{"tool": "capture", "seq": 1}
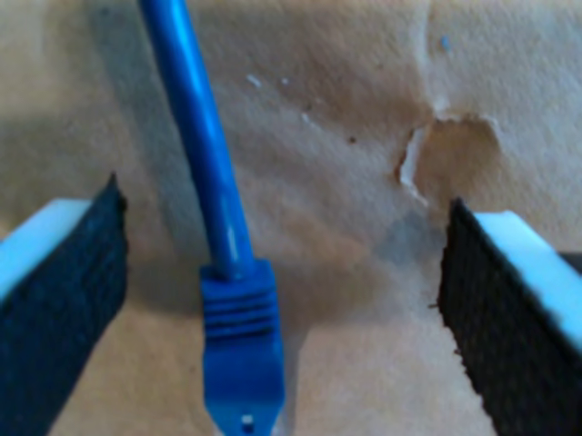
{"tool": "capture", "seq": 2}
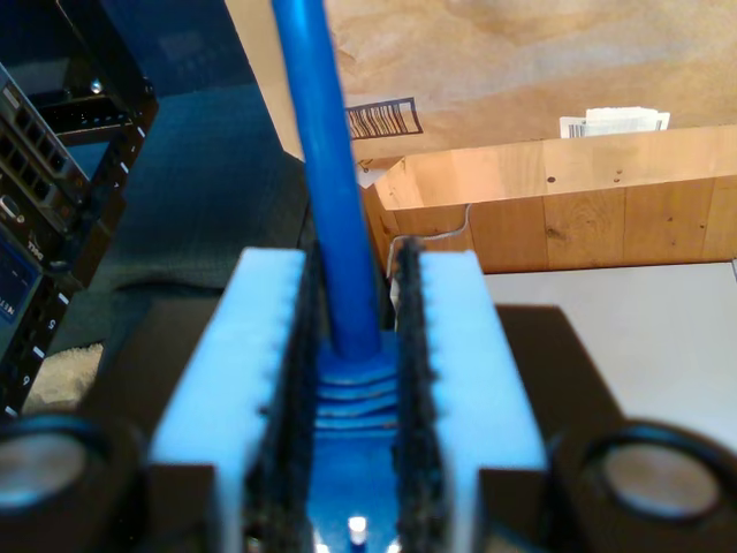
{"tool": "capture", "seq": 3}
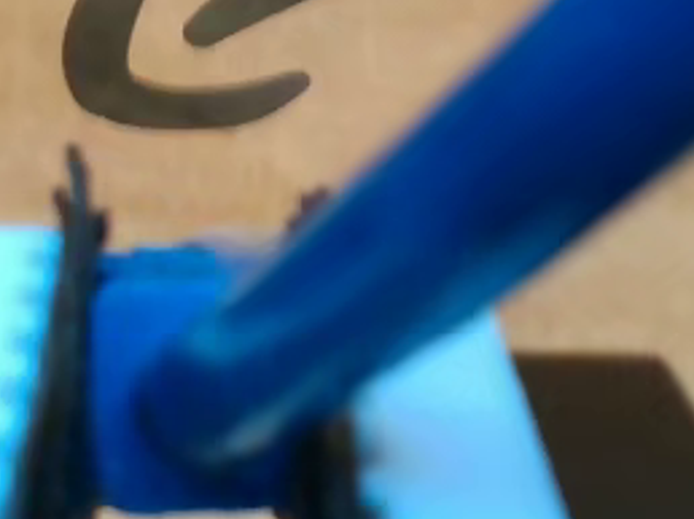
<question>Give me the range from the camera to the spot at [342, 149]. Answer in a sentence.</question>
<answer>The distance from the camera to the spot at [342, 149] comes out to 13.6in.</answer>
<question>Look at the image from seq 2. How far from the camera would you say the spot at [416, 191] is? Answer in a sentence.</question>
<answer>The spot at [416, 191] is at a depth of 25.0in.</answer>
